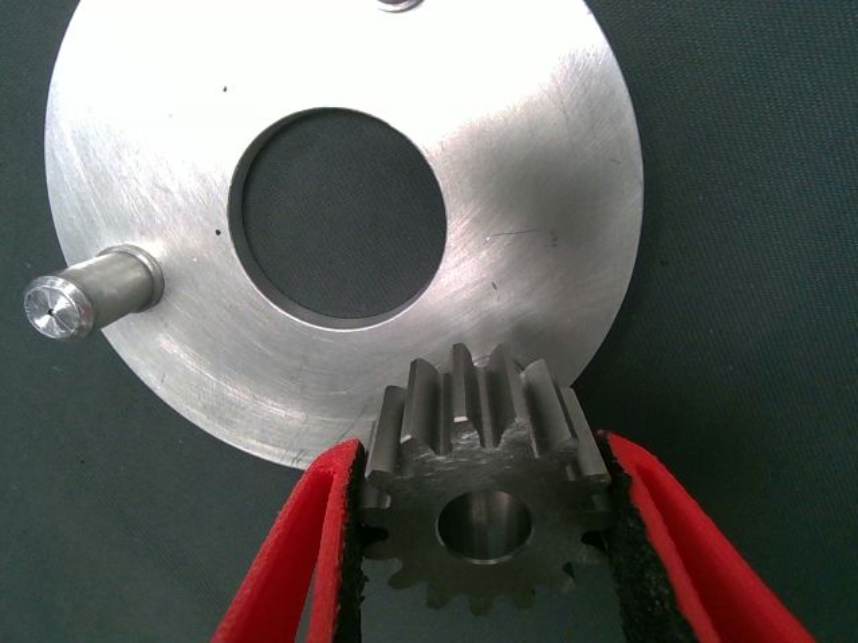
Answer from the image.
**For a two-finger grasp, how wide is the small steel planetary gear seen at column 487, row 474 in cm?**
3.7 cm

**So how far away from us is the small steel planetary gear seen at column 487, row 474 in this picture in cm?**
7.8 cm

